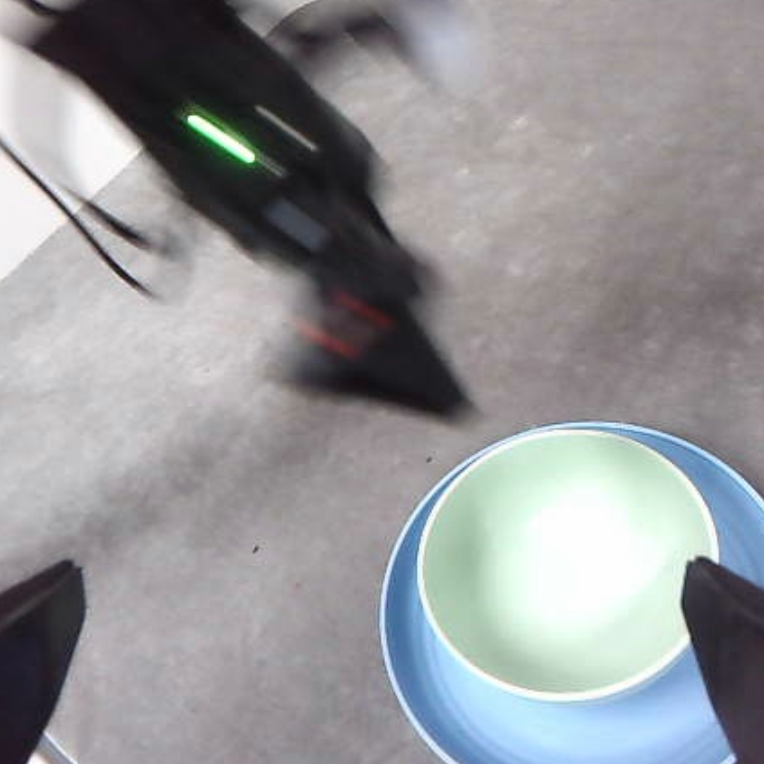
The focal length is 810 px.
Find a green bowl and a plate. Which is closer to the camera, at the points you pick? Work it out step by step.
Green bowl: at (559, 544), depth ≈ 43.3 cm
Plate: at (627, 752), depth ≈ 36.2 cm
Compare the depths: 36.2 < 43.3
Closer: plate
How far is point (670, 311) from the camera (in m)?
0.51
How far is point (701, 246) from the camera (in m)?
0.54
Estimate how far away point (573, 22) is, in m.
0.77
